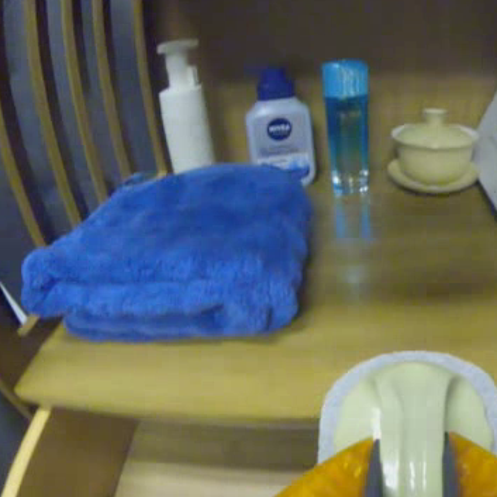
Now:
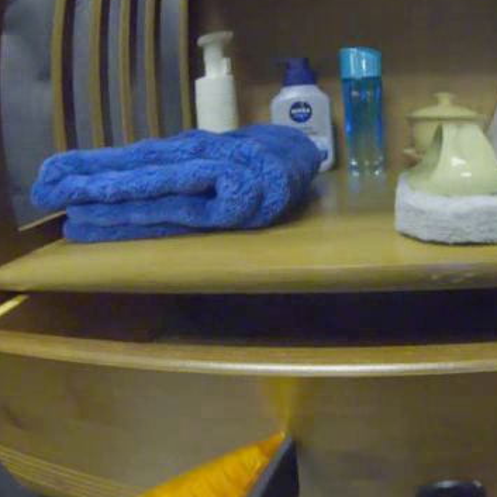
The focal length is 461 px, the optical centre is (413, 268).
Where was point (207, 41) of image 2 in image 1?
[169, 49]
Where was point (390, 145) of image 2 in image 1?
[374, 161]
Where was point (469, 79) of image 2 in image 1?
[457, 80]
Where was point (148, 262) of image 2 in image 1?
[179, 390]
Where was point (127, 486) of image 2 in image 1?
out of view
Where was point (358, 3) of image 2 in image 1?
out of view
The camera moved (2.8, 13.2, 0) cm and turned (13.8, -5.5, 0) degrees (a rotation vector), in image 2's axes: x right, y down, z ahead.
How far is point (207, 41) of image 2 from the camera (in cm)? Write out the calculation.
In image 1: (169, 49)
Lens distortion: too large to triangulate
Estimated depth ≈ 38.6 cm
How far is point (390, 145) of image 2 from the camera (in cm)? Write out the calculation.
In image 1: (374, 161)
Lens distortion: too large to triangulate
Estimated depth ≈ 50.7 cm
